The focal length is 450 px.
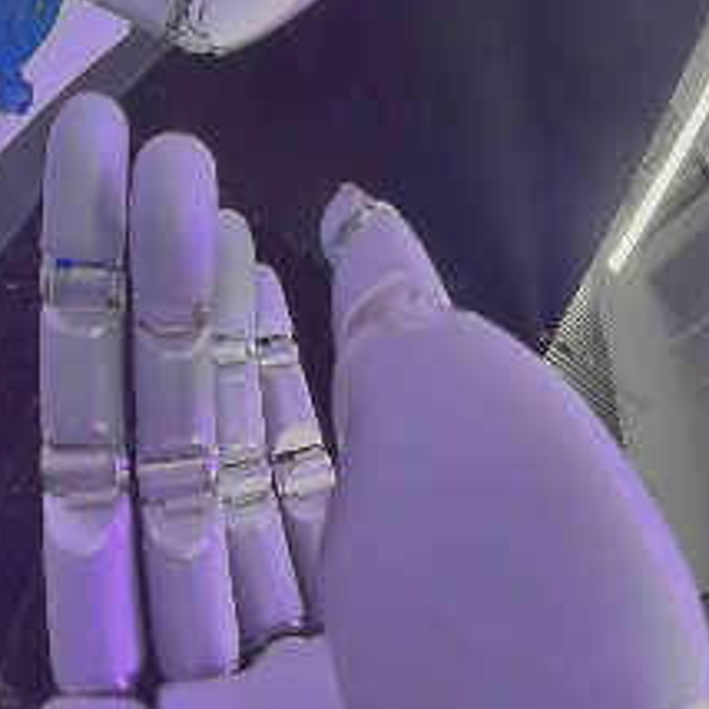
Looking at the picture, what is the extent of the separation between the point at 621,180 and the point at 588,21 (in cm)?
35.2

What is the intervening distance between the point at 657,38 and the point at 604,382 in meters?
1.239

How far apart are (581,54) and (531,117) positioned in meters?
0.169

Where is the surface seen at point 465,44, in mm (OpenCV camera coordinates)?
(226, -525, 837)

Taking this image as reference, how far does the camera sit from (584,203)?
1.036 metres

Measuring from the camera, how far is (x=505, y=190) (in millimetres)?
1018

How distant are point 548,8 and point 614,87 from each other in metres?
0.236

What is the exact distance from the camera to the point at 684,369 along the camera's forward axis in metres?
2.422

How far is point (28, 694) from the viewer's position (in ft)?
1.703

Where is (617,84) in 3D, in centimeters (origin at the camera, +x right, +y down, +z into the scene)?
(61.7, -52.1, 87.3)

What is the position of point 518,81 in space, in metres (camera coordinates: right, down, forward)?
(0.358, -0.491, 0.882)

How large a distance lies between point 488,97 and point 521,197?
0.224 meters

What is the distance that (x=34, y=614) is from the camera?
57.3 centimetres

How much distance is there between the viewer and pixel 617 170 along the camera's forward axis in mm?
986

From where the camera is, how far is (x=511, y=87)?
890 mm

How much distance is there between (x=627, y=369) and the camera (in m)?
1.941

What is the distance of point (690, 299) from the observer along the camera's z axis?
250.6 centimetres

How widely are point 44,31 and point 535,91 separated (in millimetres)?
971
